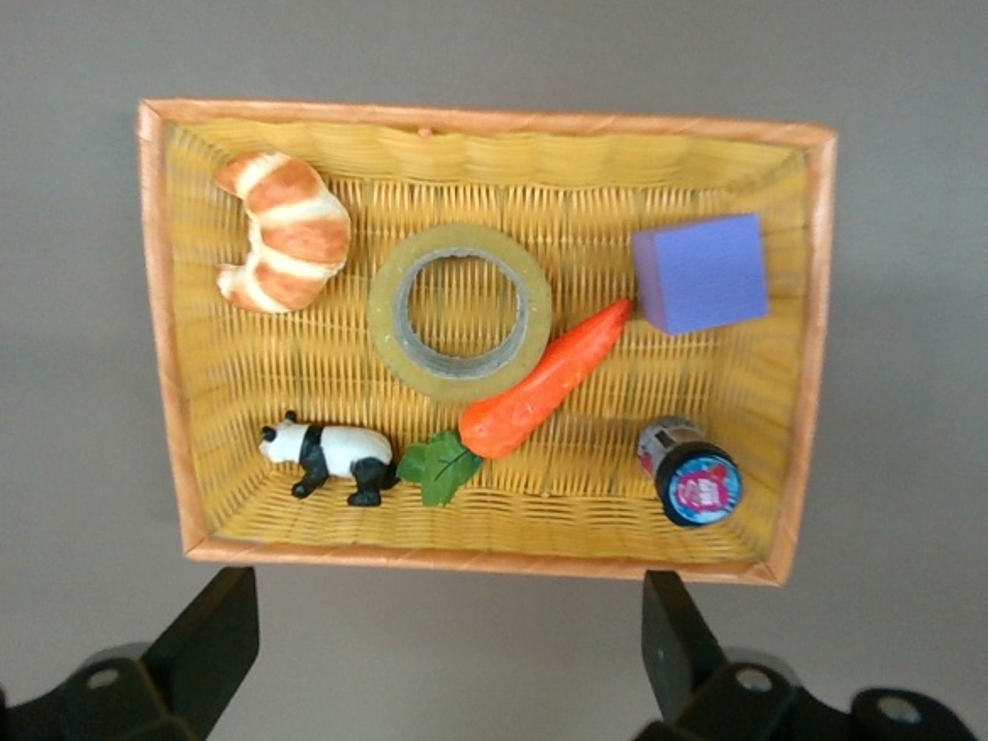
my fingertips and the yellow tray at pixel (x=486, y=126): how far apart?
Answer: roughly 28.5 centimeters
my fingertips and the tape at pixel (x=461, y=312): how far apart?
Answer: roughly 30.2 centimeters
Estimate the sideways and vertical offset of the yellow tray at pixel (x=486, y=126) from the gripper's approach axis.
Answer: right 0.7 centimeters and up 17.7 centimeters
